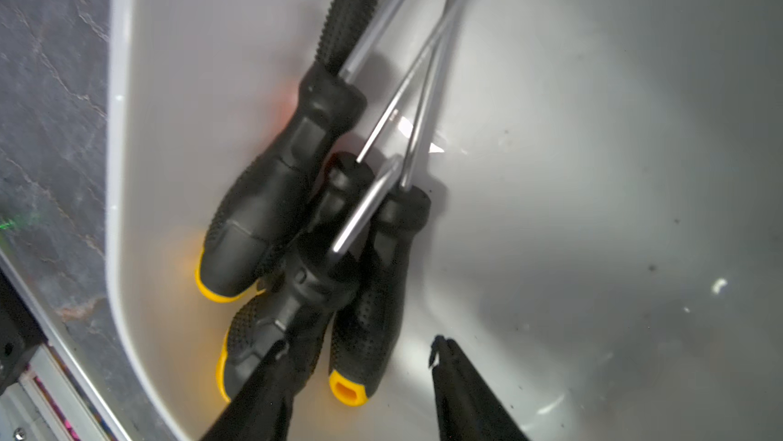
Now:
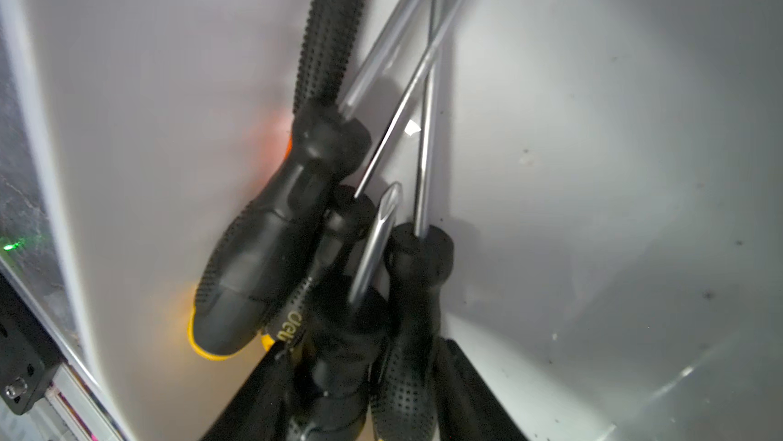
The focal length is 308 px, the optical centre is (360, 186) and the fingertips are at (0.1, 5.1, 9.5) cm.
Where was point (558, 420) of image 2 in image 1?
[521, 387]
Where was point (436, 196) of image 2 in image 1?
[422, 160]
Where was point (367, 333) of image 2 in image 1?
[341, 282]
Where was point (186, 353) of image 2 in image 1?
[189, 295]
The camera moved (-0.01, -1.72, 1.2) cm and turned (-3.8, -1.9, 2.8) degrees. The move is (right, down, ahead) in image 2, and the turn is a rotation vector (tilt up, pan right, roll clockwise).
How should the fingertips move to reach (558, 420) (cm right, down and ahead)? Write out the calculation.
Same point in image 1: (521, 387)
Lens distortion: small
With the camera's turn undone = (521, 387) rotated by (3.8, 1.9, -2.8) degrees = (537, 354)
Shift in y = 354 - 420 = -66 px
Pixels from centre = 354 - 186 = 168 px
Depth = (focal length * move down - pixels from centre * move ahead) / shift = (308 * (-1.72) - 168 * 1.2) / (-66) = (-529.76 - 201.6) / (-66) = -731.36 / (-66) = 11.1 cm
Right of the camera: about 7.2 cm
Down from the camera: about 7.9 cm
Offset = (right, down, depth) - fingertips = (7.2, 7.9, 11.1) - (0.1, 5.1, 9.5) = (7.1, 2.8, 1.6) cm
Would closing now pinch that exact spot? no
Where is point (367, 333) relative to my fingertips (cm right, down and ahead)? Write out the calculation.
Same point in image 1: (341, 282)
Lens distortion: small
With the camera's turn undone = (341, 282) rotated by (3.8, 1.9, -2.8) degrees = (356, 260)
Shift in y = 260 - 333 = -73 px
Pixels from centre = 260 - 186 = 74 px
Depth = (focal length * move down - pixels from centre * move ahead) / shift = (308 * (-1.72) - 74 * 1.2) / (-73) = (-529.76 - 88.8) / (-73) = -618.56 / (-73) = 8.5 cm
Right of the camera: about 0.2 cm
Down from the camera: about 3.8 cm
Offset = (right, down, depth) - fingertips = (0.2, 3.8, 8.5) - (0.1, 5.1, 9.5) = (0.1, -1.3, -1.0) cm
Would closing now pinch that exact spot? maybe
